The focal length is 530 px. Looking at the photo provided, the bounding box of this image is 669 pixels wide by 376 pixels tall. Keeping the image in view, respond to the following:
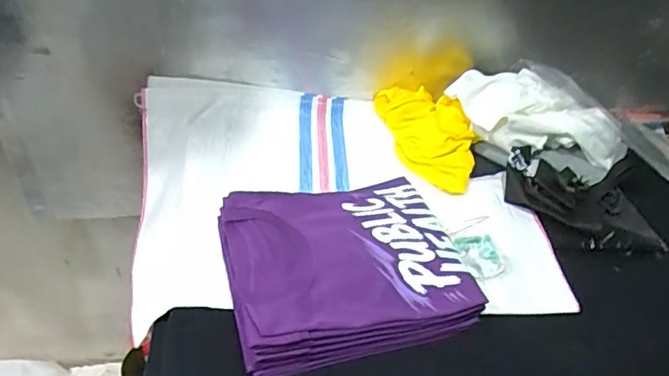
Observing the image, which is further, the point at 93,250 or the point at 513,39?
the point at 93,250

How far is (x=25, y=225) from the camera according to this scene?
1187 millimetres

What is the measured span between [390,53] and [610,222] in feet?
1.76

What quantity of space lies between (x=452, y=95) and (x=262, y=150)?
0.41 meters

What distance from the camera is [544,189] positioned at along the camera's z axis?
0.94 metres

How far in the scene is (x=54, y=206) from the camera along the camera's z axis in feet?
3.77

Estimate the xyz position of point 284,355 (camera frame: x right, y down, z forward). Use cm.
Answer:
(-6.2, 20.7, 65.6)

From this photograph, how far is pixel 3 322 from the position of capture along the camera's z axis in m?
1.38

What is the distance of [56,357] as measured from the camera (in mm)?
1486

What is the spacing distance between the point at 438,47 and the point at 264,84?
0.38 m

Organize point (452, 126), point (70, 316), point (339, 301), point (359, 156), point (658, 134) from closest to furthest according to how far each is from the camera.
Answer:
point (339, 301)
point (452, 126)
point (359, 156)
point (658, 134)
point (70, 316)

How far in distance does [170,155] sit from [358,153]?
385 millimetres

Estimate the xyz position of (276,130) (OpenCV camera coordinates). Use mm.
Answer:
(-125, -123, 1138)

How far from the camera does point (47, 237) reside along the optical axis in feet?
4.03

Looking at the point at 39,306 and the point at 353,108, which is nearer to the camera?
the point at 353,108

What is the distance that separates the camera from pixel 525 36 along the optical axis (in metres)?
1.14

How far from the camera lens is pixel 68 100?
3.509 ft

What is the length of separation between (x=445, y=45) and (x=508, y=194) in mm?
365

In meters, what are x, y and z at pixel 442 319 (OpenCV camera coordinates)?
(0.145, 0.177, 0.714)

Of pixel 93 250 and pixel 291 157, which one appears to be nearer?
pixel 291 157

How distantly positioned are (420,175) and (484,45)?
1.139ft

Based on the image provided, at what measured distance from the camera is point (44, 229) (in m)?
1.20

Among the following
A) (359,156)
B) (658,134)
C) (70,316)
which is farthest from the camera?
(70,316)
